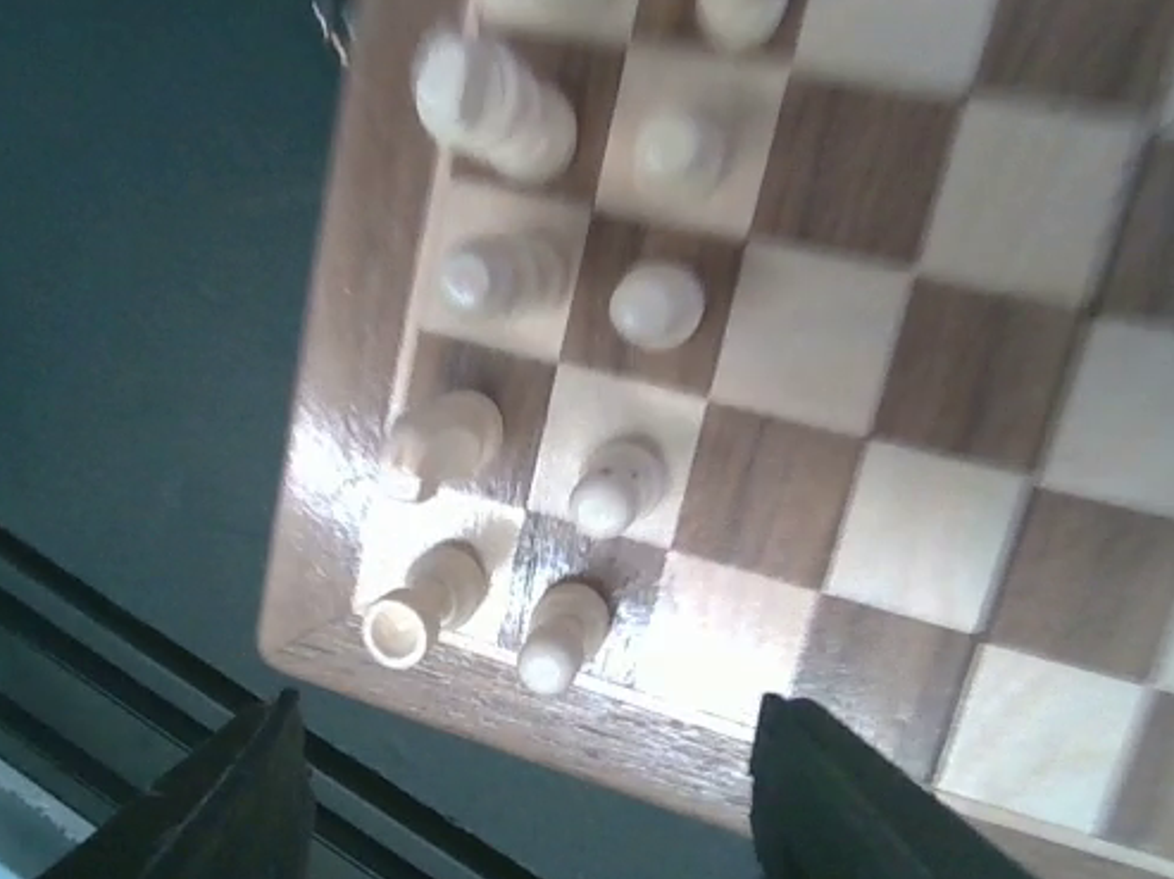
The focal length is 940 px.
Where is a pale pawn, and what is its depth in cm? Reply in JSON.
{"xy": [482, 103], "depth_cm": 13.0}
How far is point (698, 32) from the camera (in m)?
0.168
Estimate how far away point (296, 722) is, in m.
0.094
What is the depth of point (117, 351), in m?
0.239
